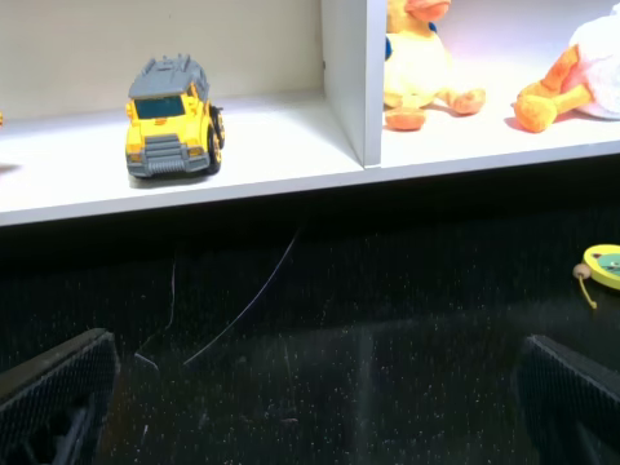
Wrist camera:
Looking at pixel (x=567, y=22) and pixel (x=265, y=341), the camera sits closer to pixel (x=265, y=341).
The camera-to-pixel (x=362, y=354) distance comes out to 28.2 cm.
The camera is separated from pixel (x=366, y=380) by 26.5 cm.
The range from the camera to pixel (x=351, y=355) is 28.1 cm.
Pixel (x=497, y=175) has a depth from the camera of 46.6 cm.
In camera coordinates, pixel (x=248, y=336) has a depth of 29.8 cm.
